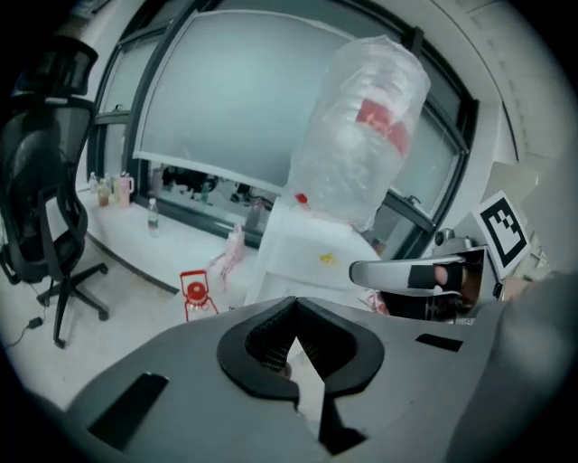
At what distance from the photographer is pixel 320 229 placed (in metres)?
0.29

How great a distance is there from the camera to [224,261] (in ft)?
2.19

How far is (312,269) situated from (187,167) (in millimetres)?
995

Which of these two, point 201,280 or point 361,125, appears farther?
point 201,280

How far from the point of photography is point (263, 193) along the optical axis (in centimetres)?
89.2

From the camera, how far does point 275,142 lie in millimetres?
702

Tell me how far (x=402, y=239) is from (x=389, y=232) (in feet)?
0.49

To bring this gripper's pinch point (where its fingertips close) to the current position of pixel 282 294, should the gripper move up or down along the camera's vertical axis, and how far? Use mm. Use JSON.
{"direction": "down", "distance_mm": 110}

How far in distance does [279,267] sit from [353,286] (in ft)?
0.66

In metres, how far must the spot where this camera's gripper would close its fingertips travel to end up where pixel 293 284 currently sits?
0.22

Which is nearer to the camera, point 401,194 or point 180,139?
point 180,139

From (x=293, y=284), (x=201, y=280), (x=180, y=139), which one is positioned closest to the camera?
(x=293, y=284)

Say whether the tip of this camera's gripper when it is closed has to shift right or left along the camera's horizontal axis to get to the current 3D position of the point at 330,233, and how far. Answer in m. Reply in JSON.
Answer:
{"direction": "right", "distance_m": 0.074}

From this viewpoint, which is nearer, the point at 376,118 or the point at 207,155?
the point at 376,118

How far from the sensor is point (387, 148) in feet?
0.70

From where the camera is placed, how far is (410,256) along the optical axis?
3.478 ft

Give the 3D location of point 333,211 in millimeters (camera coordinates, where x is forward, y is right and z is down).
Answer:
(295, 94, -43)

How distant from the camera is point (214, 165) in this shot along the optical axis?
29.22 inches

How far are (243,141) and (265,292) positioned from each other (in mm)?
798

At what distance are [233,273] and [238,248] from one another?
0.14 m

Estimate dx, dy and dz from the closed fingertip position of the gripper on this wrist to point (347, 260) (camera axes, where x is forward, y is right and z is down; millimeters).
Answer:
(164, 110, 12)

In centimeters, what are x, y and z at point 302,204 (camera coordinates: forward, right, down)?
(31.2, 2.7, -5.9)

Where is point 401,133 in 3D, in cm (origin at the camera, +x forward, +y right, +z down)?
(19.9, 22.5, -19.9)

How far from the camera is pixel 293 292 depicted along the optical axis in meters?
0.33

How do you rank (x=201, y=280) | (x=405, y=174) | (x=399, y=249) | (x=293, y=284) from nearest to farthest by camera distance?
(x=293, y=284) < (x=201, y=280) < (x=405, y=174) < (x=399, y=249)

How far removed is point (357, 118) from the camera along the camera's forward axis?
7.72 inches

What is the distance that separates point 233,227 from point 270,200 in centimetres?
33.9
